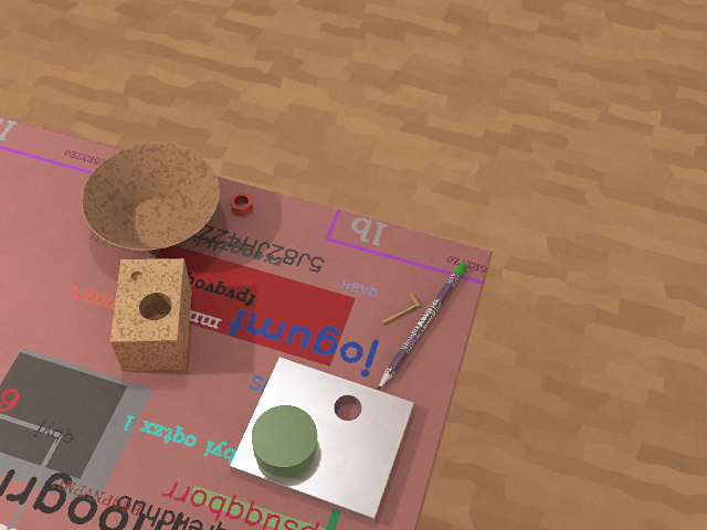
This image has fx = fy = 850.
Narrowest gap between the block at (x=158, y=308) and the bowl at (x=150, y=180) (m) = 0.012
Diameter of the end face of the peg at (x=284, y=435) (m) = 0.049
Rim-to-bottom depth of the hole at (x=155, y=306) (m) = 0.023
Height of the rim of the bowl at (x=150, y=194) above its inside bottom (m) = 0.041
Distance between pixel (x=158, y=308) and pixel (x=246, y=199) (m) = 0.146
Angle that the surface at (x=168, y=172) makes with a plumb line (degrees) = 37
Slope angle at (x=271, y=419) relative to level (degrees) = 0
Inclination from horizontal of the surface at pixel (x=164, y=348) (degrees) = 90
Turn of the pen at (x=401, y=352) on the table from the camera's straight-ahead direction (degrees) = 29
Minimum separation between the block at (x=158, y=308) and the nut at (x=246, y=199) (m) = 0.089
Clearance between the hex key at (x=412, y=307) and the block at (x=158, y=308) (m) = 0.163
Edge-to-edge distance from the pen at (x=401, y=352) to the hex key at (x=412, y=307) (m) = 0.007
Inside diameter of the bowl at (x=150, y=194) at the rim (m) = 0.116
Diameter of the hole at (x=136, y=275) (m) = 0.009
